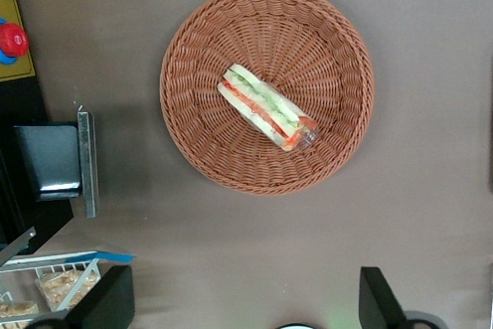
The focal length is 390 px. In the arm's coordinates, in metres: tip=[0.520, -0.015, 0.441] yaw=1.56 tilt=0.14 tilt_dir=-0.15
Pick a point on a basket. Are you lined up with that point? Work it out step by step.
Basket: at (282, 32)
Going straight down, the gripper lands at: (271, 110)
Offset right in the picture ≈ 0.015 m
Offset up in the picture ≈ 0.092 m
Picture right, in the arm's axes = (cos(yaw), sin(yaw)) = (cos(1.56), sin(1.56)) = (0.011, 1.000)
Picture up, in the arm's axes = (-sin(yaw), cos(yaw)) = (-1.000, 0.011)
Move = offset right × picture right + offset up × picture up = 0.015 × (0.011, 1.000) + 0.092 × (-1.000, 0.011) = (-0.092, 0.016) m
Target = tip + move = (0.520, -0.015) + (-0.092, 0.016) = (0.428, 0.001) m
Length of the move = √((-0.092)² + 0.016²) = 0.093 m
Lined up (within 0.02 m)? 0.093 ≥ 0.02, so no
